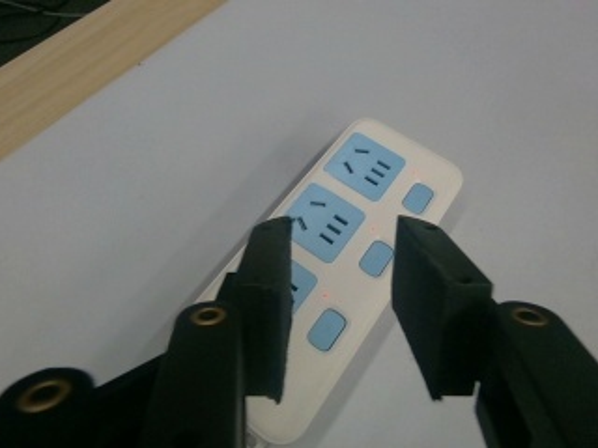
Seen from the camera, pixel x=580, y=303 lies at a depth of 21.9 centimetres.
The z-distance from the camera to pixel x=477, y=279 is 7.4 centimetres.
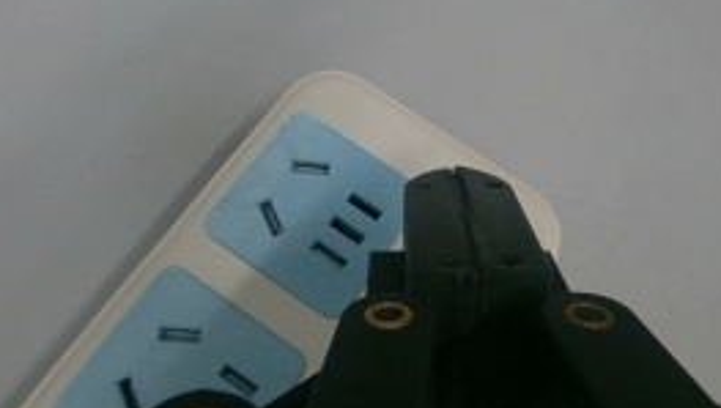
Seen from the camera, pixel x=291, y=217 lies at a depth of 12.5 centimetres.
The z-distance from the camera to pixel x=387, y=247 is 12.6 centimetres.
